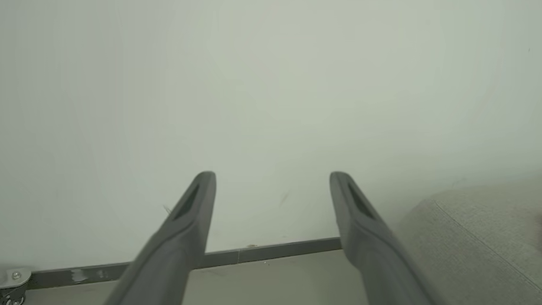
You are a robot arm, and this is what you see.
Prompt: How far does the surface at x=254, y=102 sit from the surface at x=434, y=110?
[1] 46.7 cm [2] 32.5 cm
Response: 1

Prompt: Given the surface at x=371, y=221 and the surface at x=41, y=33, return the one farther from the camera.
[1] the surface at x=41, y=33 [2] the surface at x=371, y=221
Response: 1

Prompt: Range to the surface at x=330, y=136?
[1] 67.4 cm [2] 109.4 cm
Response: 1

